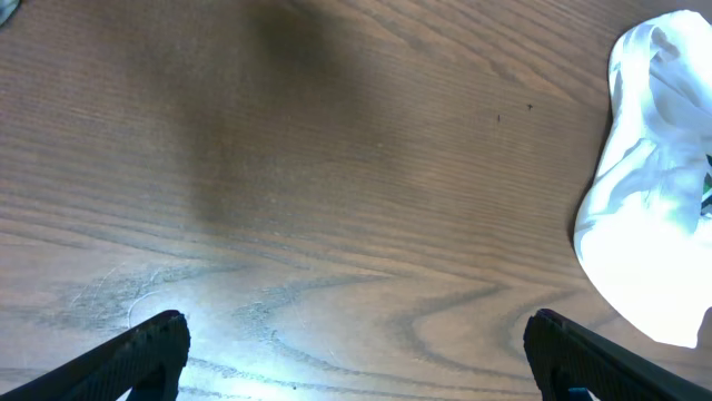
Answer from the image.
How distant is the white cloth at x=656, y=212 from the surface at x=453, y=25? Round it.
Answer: 29 centimetres
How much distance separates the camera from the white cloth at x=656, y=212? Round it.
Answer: 37 centimetres
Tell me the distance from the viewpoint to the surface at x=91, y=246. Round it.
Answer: 21 centimetres
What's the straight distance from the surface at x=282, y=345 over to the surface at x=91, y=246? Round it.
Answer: 13 centimetres
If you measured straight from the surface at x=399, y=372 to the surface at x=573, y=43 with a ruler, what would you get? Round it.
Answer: 34 centimetres
